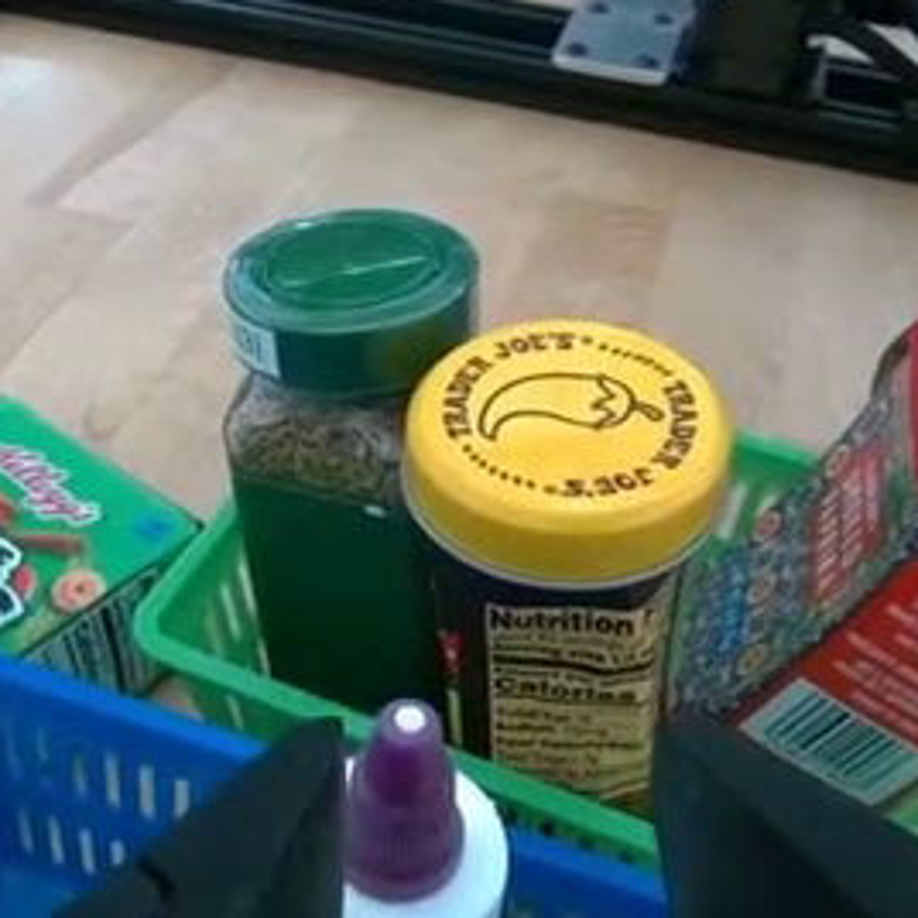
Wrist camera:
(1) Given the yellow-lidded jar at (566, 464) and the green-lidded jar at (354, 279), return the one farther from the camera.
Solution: green-lidded jar
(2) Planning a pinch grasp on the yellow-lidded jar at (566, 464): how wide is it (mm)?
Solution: 40
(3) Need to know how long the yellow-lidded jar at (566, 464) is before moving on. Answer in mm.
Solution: 73
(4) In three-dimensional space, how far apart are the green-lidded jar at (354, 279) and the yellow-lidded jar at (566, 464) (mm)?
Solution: 56
